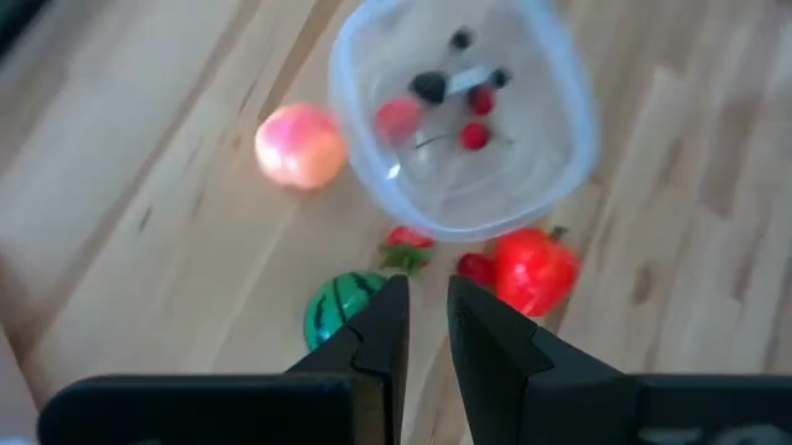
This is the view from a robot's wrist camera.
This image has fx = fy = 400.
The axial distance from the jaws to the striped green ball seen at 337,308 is 9.2 cm.
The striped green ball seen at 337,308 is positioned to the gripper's left.
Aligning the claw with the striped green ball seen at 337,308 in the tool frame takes 4.4 cm to the left and 6.1 cm down.
